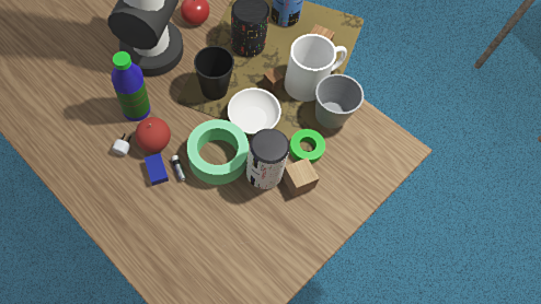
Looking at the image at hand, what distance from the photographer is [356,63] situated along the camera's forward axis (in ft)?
7.078

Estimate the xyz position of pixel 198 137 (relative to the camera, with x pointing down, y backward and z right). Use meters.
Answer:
(-0.027, -0.893, -0.133)

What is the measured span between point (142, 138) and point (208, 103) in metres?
0.167

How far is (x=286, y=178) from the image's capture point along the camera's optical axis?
908 millimetres

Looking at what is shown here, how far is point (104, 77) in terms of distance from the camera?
3.240 feet

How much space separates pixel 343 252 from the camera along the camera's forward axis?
5.891 ft

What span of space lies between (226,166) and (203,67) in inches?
8.57

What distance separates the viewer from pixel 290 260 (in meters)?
0.861

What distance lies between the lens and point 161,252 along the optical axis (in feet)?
2.765

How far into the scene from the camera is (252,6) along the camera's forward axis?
3.135 ft

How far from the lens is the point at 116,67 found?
80.9 cm

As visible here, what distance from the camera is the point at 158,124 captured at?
0.884m

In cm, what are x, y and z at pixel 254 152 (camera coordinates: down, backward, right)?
(0.1, -80.9, -2.7)

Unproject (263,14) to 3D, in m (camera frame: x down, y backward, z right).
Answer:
(-0.265, -0.948, -0.015)
